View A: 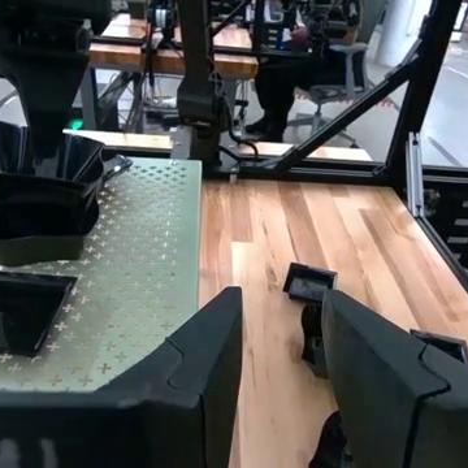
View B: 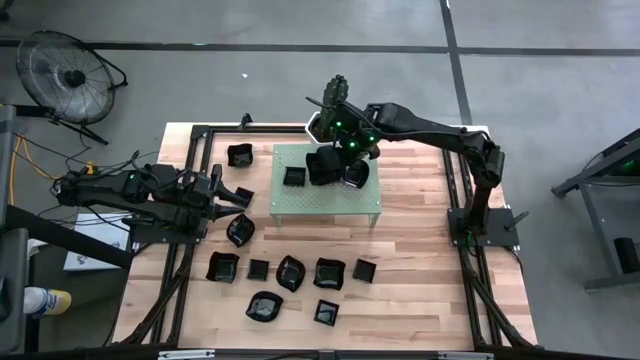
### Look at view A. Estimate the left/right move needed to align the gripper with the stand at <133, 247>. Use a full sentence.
The sideways correction needed to align the end effector with the stand at <133, 247> is 4 inches to the left.

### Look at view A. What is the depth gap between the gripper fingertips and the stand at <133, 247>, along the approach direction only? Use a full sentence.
Only counting the approach direction, the stand at <133, 247> is forward of the fingertip plane by 8 inches.

